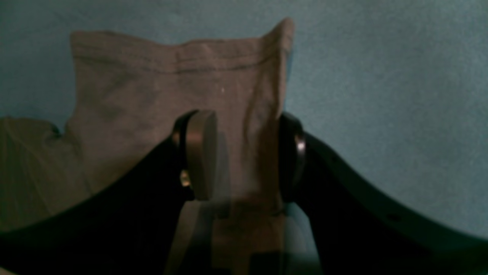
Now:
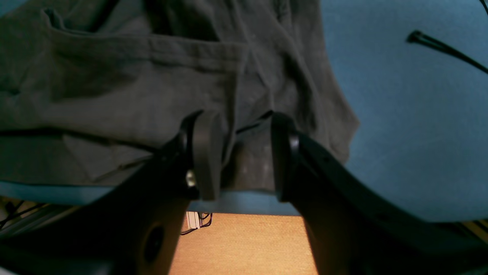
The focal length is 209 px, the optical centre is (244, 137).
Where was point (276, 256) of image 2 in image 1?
out of view
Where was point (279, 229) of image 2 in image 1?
out of view
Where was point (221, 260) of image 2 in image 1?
out of view
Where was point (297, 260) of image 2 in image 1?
out of view
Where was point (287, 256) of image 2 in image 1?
out of view
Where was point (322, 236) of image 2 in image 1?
on the gripper
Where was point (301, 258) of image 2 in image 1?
out of view
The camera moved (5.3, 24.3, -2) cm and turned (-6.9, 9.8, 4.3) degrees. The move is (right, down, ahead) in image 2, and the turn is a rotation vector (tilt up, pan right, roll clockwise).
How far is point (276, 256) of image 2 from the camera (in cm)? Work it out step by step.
In image 1: out of view, so can't triangulate
Depth ≈ 99.4 cm
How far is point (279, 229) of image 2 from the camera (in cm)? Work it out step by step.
In image 1: out of view, so can't triangulate
Depth ≈ 96.6 cm
